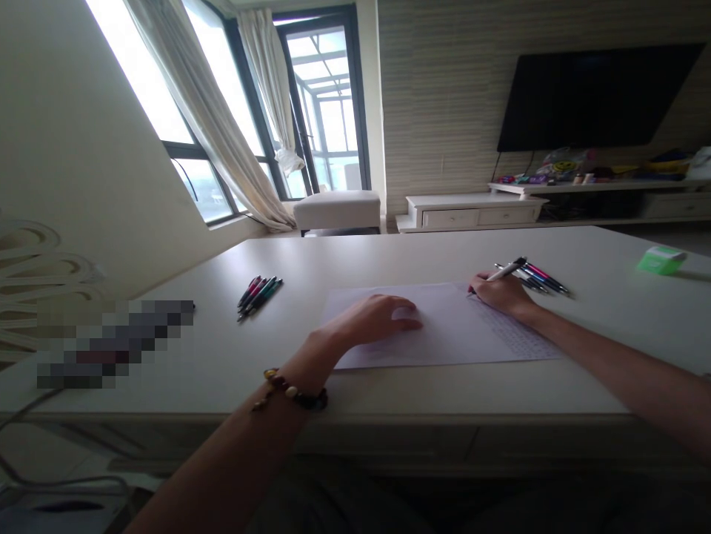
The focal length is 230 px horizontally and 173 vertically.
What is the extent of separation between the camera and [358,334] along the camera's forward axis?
26.9cm

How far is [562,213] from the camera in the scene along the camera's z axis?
1.627 meters

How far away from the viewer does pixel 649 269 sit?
422 millimetres

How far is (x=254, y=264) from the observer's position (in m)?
2.204

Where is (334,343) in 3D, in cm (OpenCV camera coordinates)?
(-2.1, 10.8, 25.5)

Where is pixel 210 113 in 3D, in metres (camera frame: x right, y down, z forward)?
(-0.895, -1.264, 1.507)

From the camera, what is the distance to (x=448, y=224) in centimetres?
158.2

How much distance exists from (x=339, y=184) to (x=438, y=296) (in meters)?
5.570

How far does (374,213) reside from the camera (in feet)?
6.347

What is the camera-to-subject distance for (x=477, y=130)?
1.643 meters

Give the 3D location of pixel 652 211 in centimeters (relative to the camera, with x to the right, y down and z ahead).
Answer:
(219.6, -53.7, 154.3)

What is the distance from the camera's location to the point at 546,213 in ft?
5.408

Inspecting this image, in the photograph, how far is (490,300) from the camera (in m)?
0.328
